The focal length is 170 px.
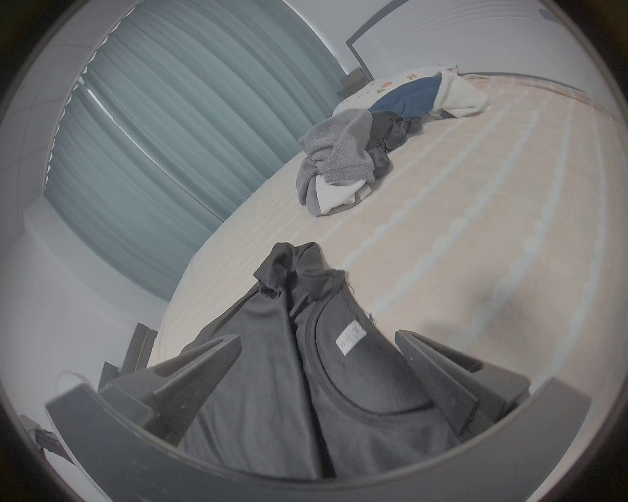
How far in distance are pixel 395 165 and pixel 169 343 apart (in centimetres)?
92.5

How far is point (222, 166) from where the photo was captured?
122.9 centimetres

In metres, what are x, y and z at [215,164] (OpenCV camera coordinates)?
(-0.823, -0.726, 1.203)

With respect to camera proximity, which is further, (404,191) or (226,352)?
(404,191)

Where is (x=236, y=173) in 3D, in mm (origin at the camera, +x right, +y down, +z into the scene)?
(-653, -665, 1291)

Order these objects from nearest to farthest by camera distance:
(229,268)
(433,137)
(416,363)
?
1. (416,363)
2. (433,137)
3. (229,268)

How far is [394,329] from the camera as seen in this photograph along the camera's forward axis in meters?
0.137

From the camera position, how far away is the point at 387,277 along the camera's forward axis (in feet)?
0.564

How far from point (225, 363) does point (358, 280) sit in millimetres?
158

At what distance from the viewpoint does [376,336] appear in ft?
0.466

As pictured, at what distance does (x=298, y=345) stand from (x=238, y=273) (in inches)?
11.92

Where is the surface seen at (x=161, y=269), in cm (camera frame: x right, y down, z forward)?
(-181.9, 21.7, 160.0)

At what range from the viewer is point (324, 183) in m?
0.299

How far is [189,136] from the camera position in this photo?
100.9cm

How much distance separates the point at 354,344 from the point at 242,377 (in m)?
0.175

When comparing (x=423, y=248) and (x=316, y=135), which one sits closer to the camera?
(x=423, y=248)

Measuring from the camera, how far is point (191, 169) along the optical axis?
1163 mm

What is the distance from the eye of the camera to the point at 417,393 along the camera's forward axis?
0.091 metres

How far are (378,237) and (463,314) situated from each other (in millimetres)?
133

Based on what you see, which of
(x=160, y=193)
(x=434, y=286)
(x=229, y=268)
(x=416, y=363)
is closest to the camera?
(x=416, y=363)

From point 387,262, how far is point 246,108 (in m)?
1.515

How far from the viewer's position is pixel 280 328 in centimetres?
20.7

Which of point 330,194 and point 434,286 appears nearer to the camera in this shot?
point 434,286
